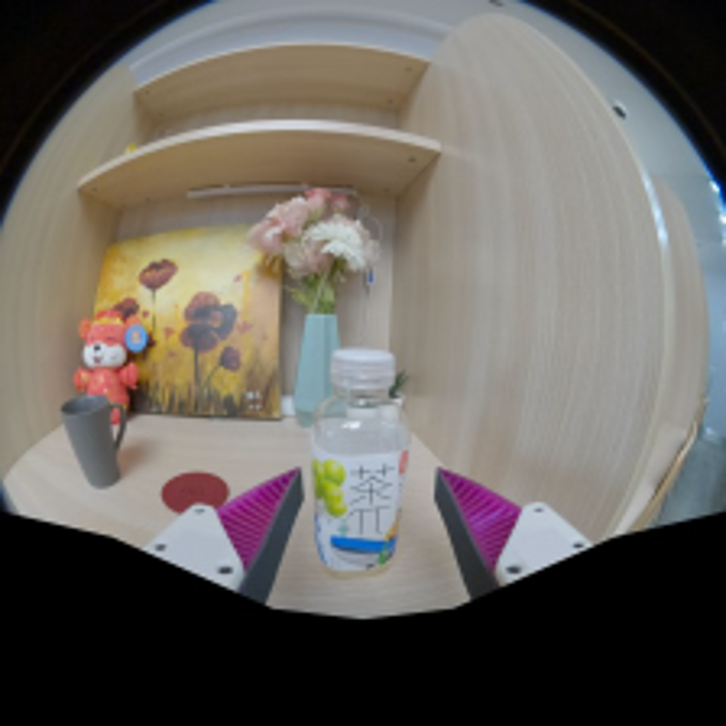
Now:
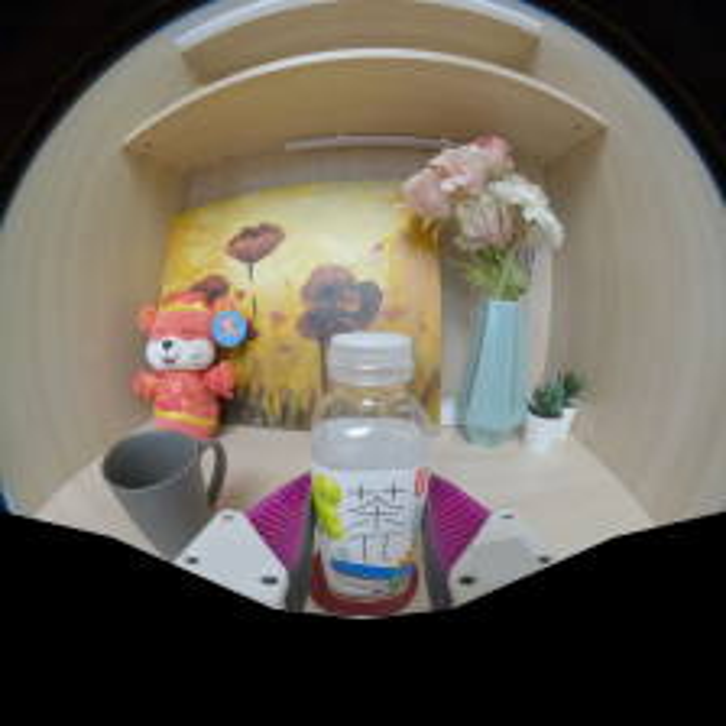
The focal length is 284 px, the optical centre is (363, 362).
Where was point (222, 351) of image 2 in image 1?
[131, 355]
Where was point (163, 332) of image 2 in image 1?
[94, 339]
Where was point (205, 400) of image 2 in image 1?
[119, 390]
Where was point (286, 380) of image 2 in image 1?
[172, 378]
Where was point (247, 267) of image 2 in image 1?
[151, 292]
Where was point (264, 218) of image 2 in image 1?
[165, 255]
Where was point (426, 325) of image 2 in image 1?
[267, 336]
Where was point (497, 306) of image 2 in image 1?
[313, 318]
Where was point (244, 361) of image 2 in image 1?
[146, 363]
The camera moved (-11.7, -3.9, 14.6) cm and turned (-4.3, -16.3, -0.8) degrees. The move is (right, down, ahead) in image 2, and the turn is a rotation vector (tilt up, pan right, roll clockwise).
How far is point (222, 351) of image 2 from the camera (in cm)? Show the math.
In image 1: (131, 355)
Lens distortion: too large to triangulate
Depth by eye: about 41.7 cm
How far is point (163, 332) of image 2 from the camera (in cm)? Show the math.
In image 1: (94, 339)
Lens distortion: too large to triangulate
Depth by eye: about 31.8 cm
